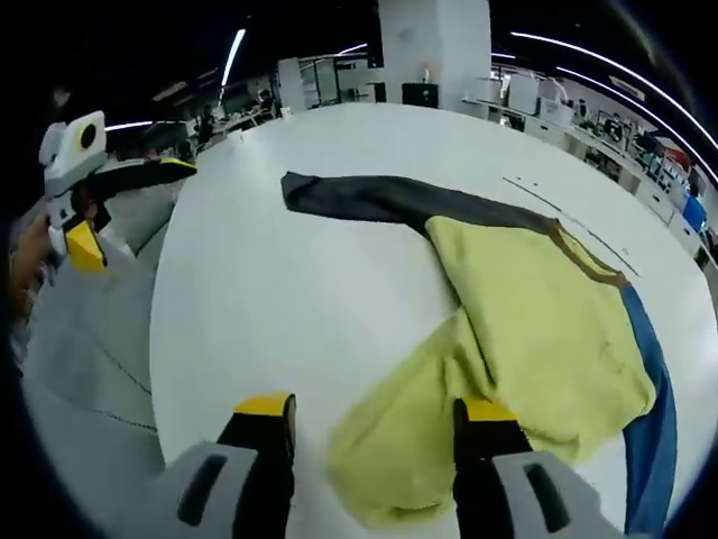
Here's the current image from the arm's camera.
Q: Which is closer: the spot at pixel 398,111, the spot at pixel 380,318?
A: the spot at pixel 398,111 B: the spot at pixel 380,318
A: B
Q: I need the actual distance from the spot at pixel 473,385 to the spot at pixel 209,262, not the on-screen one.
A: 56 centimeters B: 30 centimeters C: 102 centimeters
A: B
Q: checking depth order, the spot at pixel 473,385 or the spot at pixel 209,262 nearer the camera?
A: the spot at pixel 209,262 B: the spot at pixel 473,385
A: B
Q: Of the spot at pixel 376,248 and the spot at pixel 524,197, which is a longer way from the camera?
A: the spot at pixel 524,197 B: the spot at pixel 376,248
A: A
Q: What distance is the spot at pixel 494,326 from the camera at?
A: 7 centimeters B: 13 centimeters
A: B
